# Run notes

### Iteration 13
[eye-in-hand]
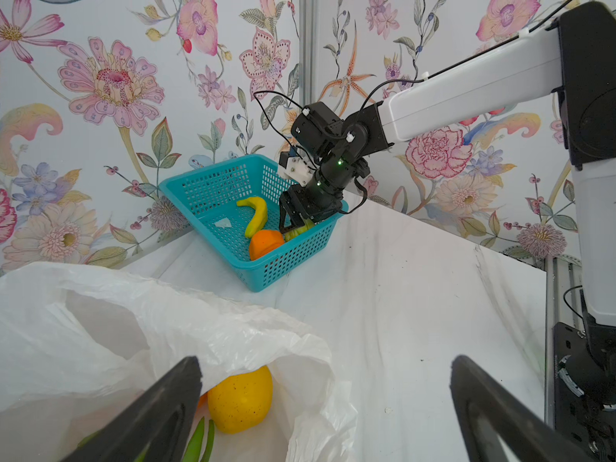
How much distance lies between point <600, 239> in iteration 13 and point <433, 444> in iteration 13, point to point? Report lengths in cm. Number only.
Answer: 29.3

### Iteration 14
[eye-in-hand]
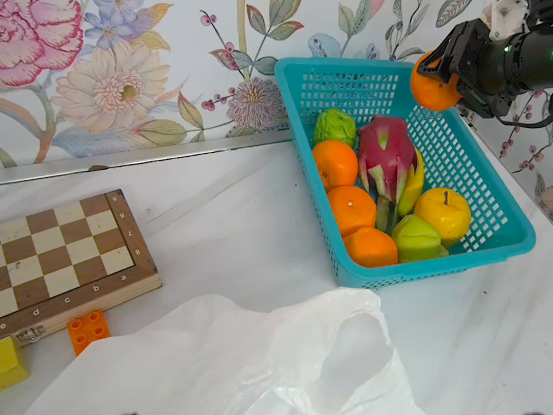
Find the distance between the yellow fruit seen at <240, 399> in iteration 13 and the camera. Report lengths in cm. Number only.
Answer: 29.9
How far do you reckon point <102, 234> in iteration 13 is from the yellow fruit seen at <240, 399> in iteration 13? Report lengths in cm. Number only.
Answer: 44.6
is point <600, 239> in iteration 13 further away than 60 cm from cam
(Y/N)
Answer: N
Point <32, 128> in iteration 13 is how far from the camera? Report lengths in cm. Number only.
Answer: 42.2
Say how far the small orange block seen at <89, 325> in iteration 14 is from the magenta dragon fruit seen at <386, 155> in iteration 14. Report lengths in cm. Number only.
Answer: 39.8
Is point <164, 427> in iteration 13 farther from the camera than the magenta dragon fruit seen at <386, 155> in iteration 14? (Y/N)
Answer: N
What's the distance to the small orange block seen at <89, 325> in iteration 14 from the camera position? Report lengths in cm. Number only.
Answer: 41.8
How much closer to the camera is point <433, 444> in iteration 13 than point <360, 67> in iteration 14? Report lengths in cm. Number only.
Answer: 29.0
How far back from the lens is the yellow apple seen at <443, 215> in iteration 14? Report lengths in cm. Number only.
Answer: 48.8
